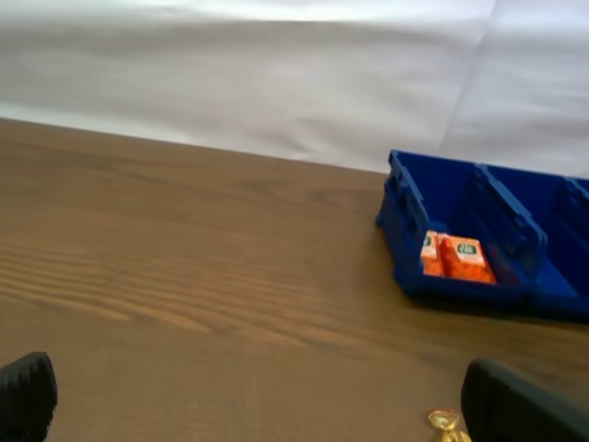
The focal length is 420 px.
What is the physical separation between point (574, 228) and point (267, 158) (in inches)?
14.40

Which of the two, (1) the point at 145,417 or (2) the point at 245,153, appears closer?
(1) the point at 145,417

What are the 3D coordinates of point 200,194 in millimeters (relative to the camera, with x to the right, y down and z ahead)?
(-111, -30, 485)

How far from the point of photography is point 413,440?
0.895ft

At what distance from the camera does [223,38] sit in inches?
20.59

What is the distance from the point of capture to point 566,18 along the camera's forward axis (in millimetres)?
508

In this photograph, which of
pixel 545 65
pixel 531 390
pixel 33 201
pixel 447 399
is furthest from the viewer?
pixel 545 65

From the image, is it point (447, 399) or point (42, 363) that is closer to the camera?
point (42, 363)

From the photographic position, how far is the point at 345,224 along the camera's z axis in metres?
0.488

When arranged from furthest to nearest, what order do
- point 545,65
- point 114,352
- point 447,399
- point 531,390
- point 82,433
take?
point 545,65 → point 447,399 → point 114,352 → point 82,433 → point 531,390

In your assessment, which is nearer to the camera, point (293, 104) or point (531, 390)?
point (531, 390)

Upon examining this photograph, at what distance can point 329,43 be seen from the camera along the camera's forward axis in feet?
1.713

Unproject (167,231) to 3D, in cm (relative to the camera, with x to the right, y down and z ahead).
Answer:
(-12.8, 1.1, 41.2)

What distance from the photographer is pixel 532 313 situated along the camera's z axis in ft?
1.330

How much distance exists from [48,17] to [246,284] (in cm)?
44.6

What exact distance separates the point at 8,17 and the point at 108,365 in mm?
504

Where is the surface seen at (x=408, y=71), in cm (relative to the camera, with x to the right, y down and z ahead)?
(13.8, -18.3, 53.5)

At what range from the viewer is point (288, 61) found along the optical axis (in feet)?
1.753

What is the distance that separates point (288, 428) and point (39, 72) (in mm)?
563

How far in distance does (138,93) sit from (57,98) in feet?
0.399

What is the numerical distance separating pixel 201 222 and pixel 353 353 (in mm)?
207

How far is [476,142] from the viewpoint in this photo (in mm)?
582

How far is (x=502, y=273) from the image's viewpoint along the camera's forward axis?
391 mm
